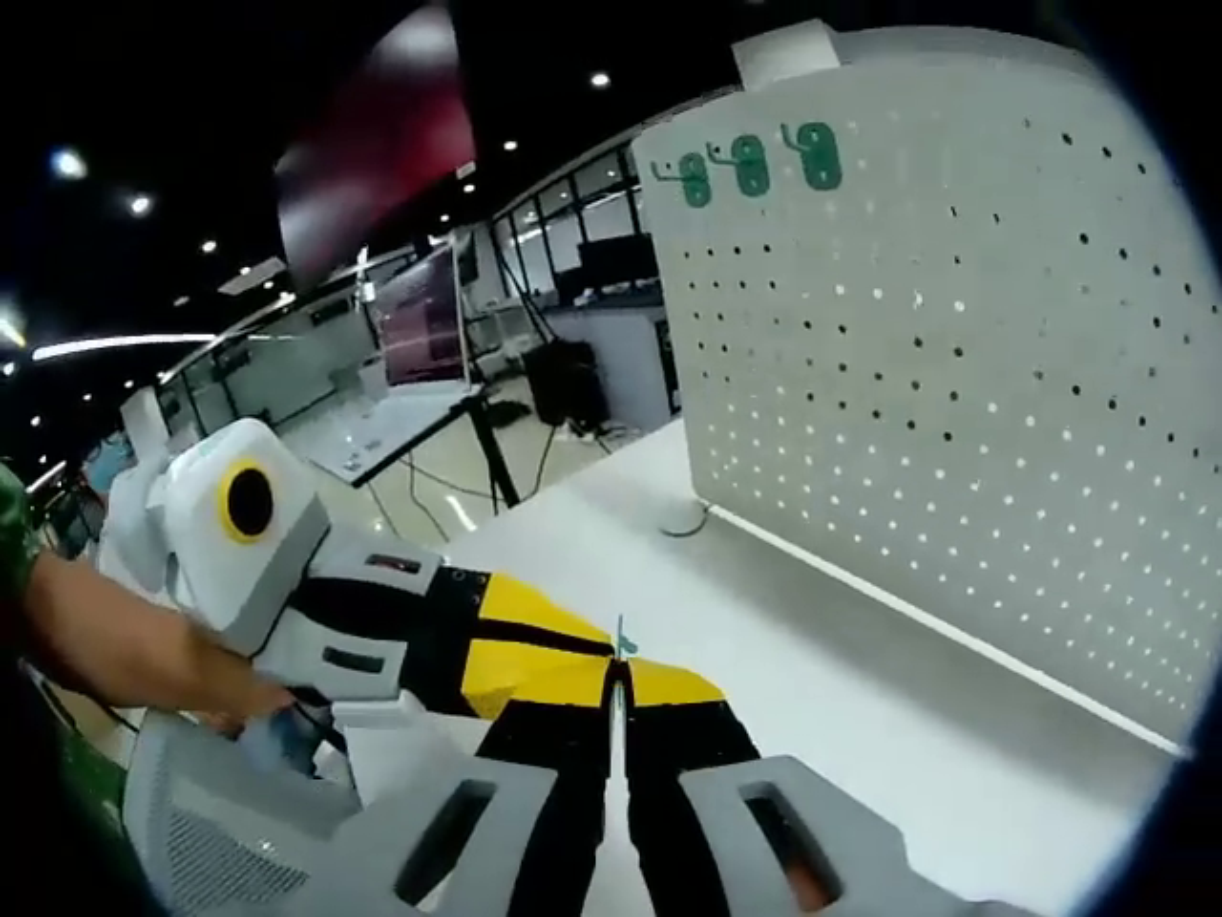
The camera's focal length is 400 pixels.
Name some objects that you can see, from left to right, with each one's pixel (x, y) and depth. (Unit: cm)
1. computer monitor: [604, 262]; 257.8 cm
2. green hook: [692, 172]; 23.3 cm
3. green hook: [747, 157]; 19.3 cm

